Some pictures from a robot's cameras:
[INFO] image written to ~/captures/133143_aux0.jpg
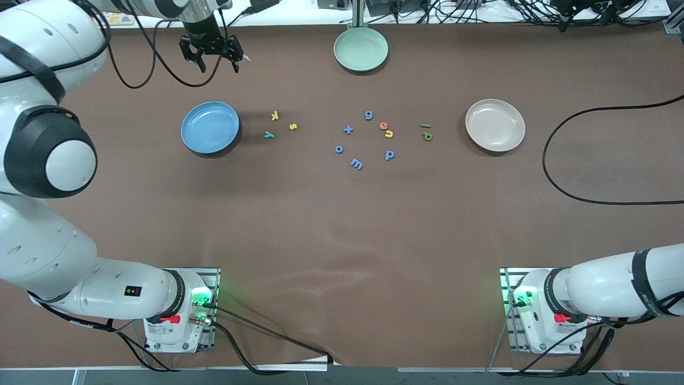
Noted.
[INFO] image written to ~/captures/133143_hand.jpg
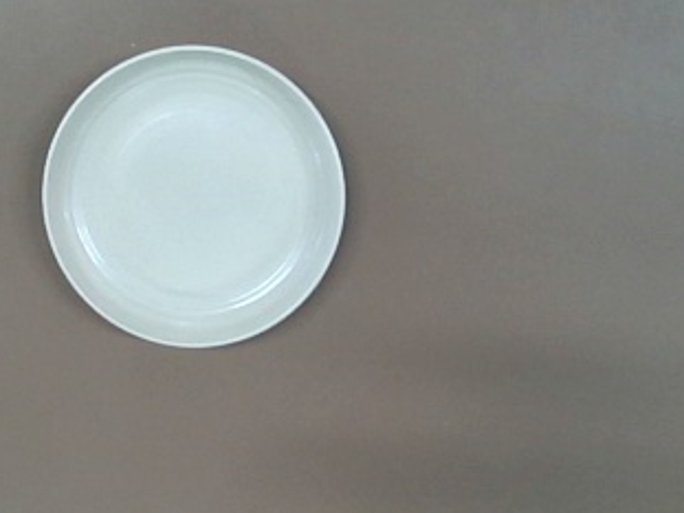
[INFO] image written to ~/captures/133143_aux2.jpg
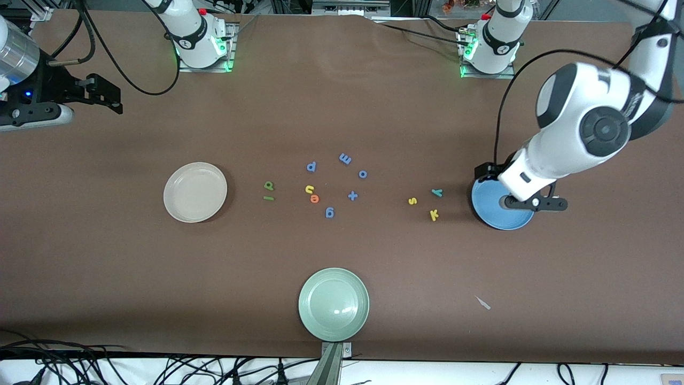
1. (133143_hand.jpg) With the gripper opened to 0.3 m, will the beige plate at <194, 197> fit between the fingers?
Yes
